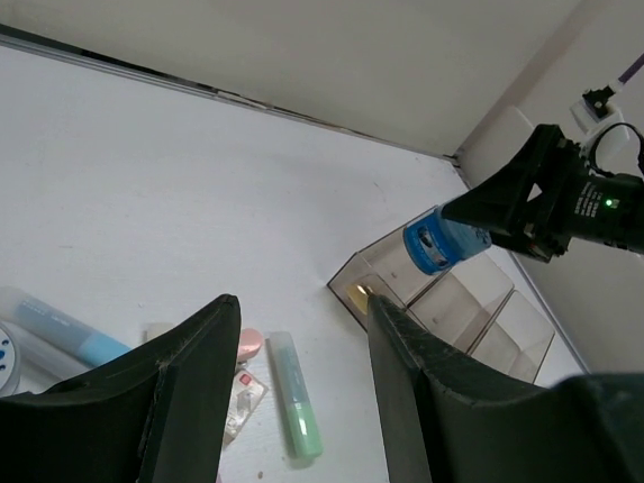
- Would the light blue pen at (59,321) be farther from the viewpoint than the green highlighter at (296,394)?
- nope
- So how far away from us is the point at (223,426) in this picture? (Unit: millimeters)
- approx. 122 mm
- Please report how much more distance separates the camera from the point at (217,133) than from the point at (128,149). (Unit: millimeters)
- approx. 103 mm
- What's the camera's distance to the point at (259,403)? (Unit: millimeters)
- approx. 378 mm
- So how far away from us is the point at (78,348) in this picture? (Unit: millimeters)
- approx. 319 mm
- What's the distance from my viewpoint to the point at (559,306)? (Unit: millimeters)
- approx. 788 mm
